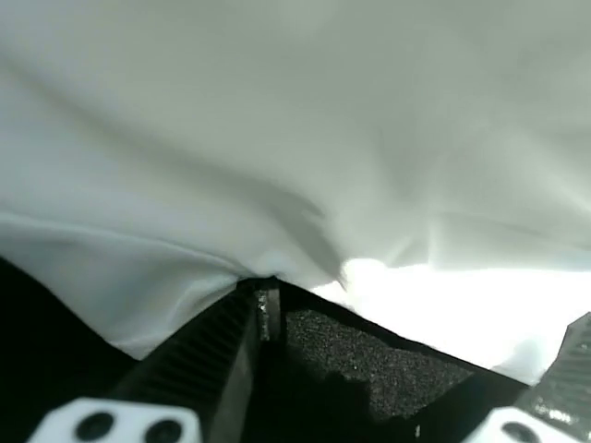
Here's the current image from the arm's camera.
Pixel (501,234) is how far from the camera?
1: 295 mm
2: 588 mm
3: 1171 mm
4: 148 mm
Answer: 4
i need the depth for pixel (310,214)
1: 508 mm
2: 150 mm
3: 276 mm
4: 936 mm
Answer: 2
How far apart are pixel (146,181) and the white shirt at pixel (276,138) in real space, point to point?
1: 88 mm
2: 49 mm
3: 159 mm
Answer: 2
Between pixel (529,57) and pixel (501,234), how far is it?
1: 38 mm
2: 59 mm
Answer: 2
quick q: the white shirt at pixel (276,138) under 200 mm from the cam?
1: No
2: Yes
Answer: 2
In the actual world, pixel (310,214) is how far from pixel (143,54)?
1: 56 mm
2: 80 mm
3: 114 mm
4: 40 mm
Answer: 2
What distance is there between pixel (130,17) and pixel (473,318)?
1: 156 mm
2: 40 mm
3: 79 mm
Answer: 1
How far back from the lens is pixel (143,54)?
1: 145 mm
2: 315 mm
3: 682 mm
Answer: 1
